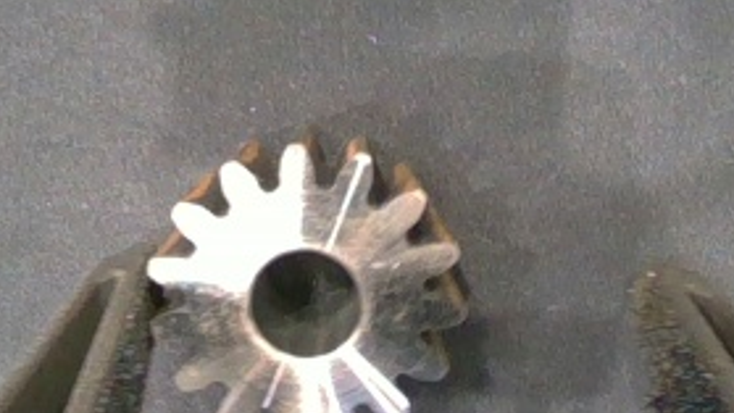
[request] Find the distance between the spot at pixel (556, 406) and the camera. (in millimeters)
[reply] The camera is 145 millimeters from the spot at pixel (556, 406).
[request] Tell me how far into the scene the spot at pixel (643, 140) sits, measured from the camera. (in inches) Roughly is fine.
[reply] Depth: 5 inches.
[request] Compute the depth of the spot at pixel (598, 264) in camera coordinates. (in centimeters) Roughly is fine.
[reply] I'd say 14 centimeters.
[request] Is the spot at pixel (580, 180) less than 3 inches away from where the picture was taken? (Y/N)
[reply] N
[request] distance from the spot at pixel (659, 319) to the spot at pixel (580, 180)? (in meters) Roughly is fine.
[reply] Best guess: 0.03 meters.
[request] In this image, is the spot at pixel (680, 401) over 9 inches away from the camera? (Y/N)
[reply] N
